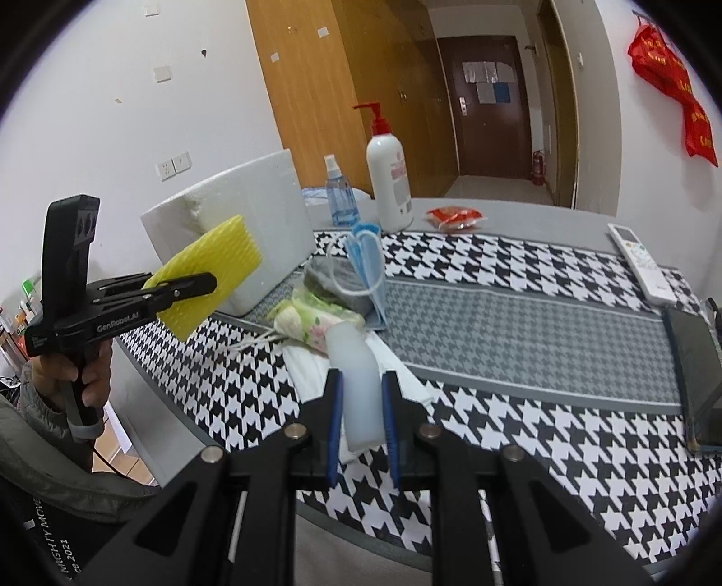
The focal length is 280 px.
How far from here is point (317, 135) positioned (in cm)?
136.9

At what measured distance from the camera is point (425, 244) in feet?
1.159

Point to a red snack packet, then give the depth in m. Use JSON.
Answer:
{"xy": [456, 216], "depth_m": 0.355}

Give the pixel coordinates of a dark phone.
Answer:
(695, 360)

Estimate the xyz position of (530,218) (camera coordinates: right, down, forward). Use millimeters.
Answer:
(270, -140, 365)

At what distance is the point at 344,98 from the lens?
3.780ft

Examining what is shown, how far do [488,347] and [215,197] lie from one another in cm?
29.4

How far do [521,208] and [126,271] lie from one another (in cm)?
137.1

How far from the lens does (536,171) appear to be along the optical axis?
2632mm

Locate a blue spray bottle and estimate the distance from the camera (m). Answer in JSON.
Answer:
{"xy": [341, 193], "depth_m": 0.437}

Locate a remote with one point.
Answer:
(636,261)

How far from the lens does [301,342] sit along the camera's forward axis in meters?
0.240

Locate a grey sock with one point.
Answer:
[334, 275]

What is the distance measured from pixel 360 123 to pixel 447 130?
2.185 metres

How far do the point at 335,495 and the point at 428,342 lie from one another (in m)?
0.138

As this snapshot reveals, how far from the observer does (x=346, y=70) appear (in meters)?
1.028

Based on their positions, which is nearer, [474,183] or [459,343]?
[459,343]

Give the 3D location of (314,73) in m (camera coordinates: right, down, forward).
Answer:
(-0.257, -1.276, 1.093)

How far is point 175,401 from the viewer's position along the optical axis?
221 mm

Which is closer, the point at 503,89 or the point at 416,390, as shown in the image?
the point at 416,390

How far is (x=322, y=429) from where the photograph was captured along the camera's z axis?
8.3cm
